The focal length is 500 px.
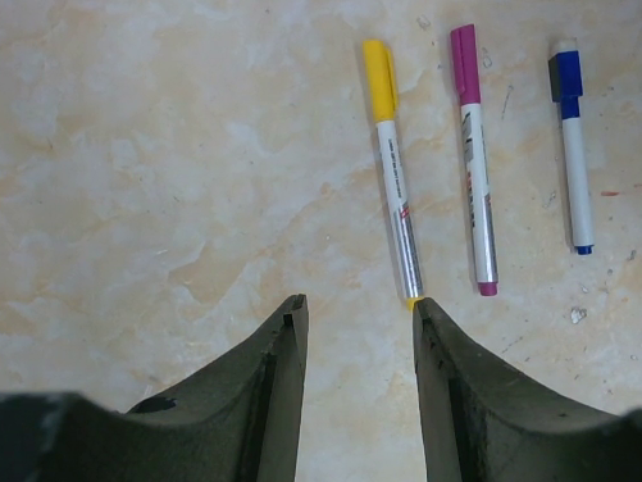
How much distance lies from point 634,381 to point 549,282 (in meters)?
0.072

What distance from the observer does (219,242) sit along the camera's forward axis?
0.275 m

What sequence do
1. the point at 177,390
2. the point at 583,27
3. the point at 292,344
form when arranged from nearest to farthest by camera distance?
the point at 177,390
the point at 292,344
the point at 583,27

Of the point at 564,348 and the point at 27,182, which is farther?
the point at 27,182

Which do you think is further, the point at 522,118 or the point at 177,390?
the point at 522,118

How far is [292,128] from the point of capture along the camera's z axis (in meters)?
0.269

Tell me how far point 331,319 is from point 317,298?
1.4 centimetres

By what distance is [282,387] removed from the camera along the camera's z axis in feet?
0.338

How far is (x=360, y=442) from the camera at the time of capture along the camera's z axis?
0.891 ft

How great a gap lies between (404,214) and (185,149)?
0.401 ft

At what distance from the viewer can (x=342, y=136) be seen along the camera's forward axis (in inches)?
10.51

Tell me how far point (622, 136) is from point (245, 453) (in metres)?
0.263

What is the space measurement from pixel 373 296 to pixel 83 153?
0.175 meters

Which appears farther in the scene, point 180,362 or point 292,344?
point 180,362

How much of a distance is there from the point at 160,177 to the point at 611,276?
0.815ft

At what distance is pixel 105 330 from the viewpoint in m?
0.282

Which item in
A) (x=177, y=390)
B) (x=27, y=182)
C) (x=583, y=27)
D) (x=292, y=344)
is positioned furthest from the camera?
(x=27, y=182)

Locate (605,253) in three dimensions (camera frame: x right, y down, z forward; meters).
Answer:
(0.152, 0.007, 0.256)

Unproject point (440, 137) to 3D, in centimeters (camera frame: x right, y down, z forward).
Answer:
(6.3, -5.5, 26.2)

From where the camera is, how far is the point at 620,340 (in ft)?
0.843

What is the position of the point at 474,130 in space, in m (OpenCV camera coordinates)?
(0.079, -0.057, 0.251)

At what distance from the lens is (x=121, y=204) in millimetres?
279

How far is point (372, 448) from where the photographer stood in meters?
0.271
